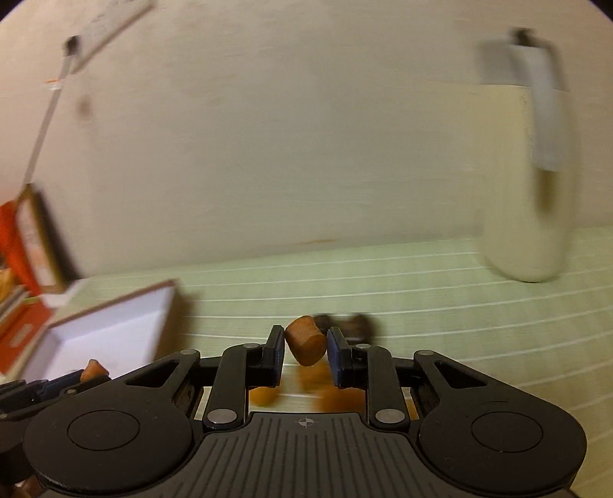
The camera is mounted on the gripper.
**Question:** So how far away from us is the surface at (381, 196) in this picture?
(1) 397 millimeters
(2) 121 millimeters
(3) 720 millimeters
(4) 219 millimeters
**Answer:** 1

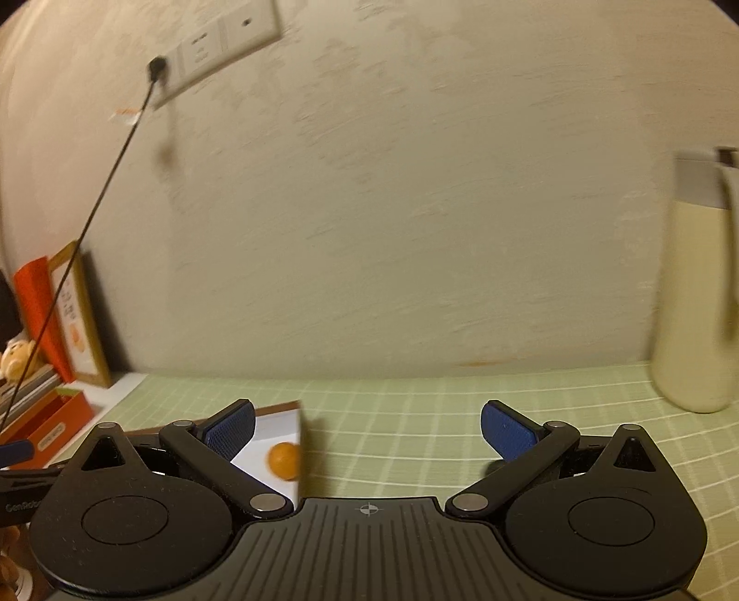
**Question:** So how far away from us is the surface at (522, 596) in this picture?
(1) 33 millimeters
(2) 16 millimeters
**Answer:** 1

